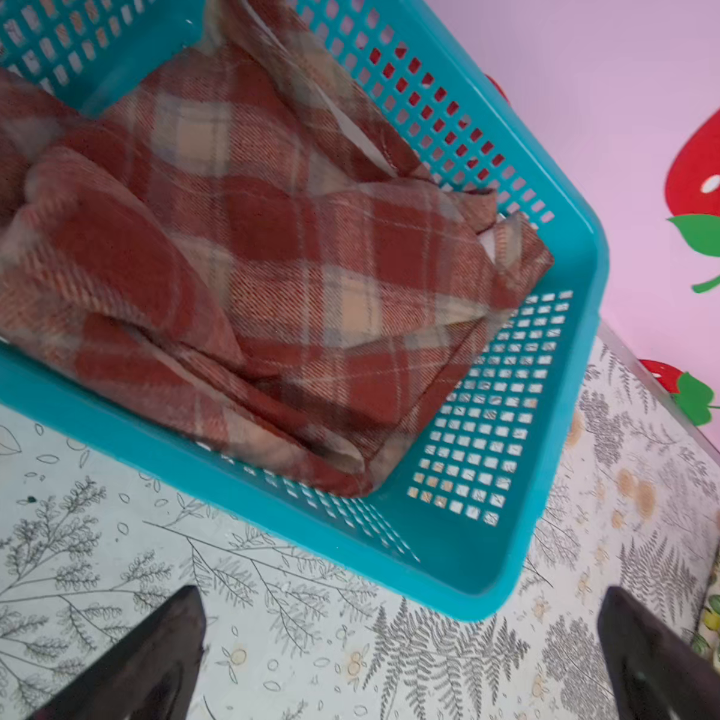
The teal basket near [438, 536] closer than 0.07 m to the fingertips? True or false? false
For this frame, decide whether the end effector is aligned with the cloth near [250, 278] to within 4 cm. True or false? false
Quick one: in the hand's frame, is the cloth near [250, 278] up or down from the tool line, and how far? up: 0.036 m
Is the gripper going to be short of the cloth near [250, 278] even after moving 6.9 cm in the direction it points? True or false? true
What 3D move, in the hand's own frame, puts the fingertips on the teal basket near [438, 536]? right: 0.022 m, down: 0.101 m, forward: 0.115 m
